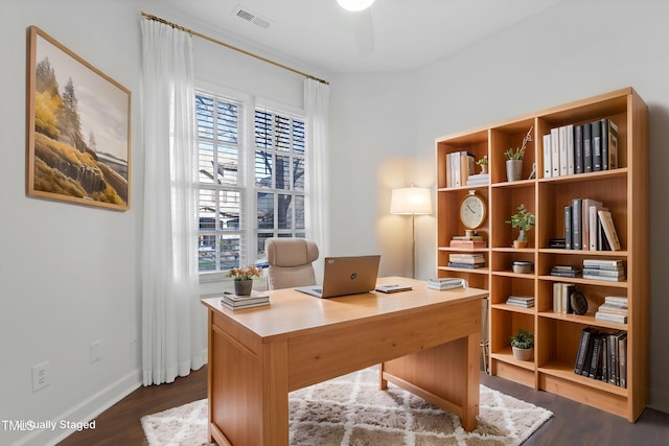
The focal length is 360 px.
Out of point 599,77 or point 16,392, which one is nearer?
point 16,392

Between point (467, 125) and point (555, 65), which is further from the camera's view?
point (467, 125)

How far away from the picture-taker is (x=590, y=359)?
2.35 meters

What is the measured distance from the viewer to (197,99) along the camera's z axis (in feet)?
10.0

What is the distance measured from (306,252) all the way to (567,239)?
1.85 m

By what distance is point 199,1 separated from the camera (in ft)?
8.95

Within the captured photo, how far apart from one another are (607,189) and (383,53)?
7.62ft

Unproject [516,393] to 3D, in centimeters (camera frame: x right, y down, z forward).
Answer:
(127, 119, 248)

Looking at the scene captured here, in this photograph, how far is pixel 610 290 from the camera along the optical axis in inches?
96.7

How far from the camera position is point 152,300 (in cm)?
262

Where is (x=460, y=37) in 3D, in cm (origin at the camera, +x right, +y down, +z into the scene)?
(116, -172, 328)

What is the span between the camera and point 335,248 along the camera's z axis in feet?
12.7

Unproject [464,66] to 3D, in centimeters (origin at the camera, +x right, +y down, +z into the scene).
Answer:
(128, -154, 348)

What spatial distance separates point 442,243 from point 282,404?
92.3 inches

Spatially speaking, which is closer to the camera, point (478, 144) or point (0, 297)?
point (0, 297)

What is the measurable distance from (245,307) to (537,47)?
303 cm

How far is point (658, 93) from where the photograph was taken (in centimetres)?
229

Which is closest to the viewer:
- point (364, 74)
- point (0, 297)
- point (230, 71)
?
point (0, 297)

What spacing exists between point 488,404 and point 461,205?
1.72 m

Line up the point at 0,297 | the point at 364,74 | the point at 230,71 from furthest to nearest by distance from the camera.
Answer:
the point at 364,74
the point at 230,71
the point at 0,297

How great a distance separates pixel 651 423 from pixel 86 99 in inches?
153

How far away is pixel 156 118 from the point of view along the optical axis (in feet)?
8.75

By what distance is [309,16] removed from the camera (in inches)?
115
